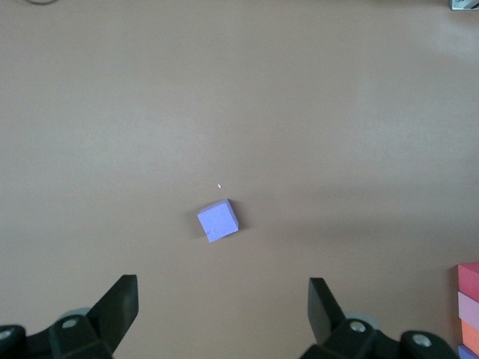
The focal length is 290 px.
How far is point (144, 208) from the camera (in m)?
0.621
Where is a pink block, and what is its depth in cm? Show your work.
Pixel: (468, 271)
Edge pixels: (468, 263), (468, 296)
Size in pixels = 296 - 263 = 33 px
True size: about 6.9 cm
Distance = focal length * true size / size in pixels = 290 * 6.9 / 33 = 60.6 cm
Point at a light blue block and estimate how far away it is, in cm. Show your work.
Pixel: (218, 220)
Edge pixels: (203, 227), (234, 213)
Size in pixels = sqrt((234 - 203)^2 + (227 - 213)^2) = 34 px
True size: about 6.5 cm
Distance = focal length * true size / size in pixels = 290 * 6.5 / 34 = 55.4 cm
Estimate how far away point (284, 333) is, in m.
0.640
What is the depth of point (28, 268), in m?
0.632
